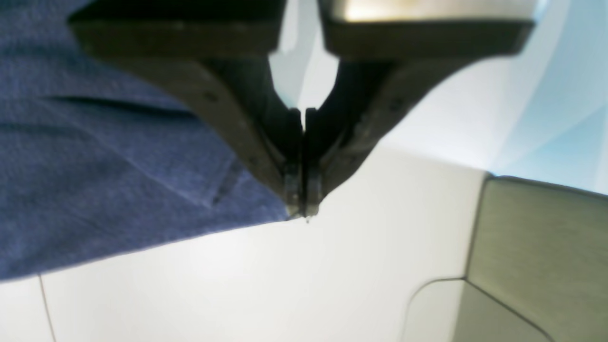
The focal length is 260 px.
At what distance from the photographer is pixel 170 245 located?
18.3cm

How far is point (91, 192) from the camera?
0.525 feet

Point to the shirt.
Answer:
[118,190]

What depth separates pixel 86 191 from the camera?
0.16 m
